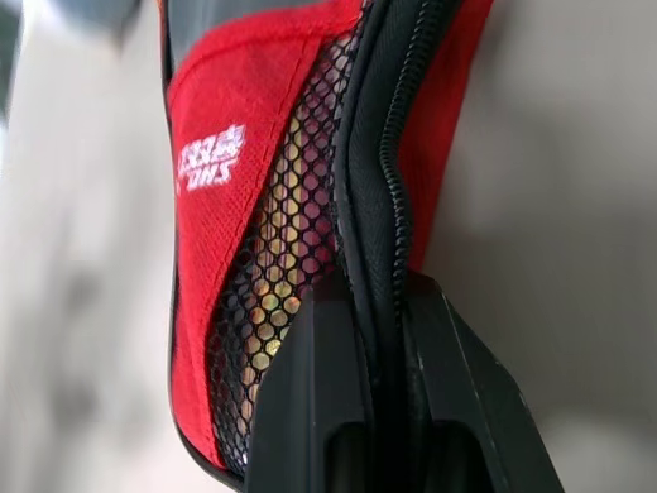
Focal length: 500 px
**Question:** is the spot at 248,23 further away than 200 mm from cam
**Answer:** no

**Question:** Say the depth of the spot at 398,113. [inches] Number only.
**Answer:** 3.7

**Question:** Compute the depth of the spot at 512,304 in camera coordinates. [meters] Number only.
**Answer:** 0.095

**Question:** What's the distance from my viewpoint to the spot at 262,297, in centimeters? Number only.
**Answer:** 10.8

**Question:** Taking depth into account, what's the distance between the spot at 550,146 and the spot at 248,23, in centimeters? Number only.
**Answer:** 8.5

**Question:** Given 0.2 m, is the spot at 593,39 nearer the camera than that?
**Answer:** yes

